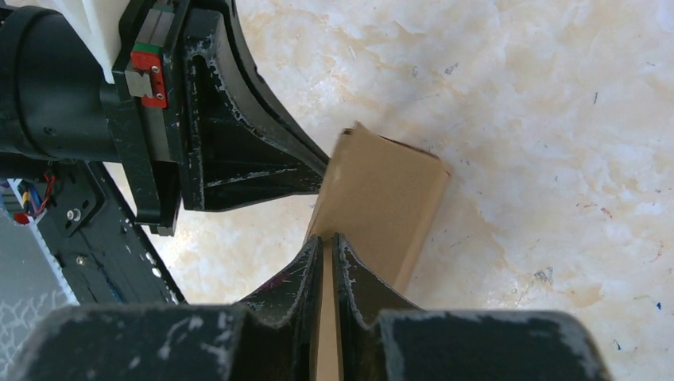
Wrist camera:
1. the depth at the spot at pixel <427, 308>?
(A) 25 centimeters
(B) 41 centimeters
A
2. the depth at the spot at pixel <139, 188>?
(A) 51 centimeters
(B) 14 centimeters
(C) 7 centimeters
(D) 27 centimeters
B
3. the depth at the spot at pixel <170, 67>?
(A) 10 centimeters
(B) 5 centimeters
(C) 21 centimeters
A
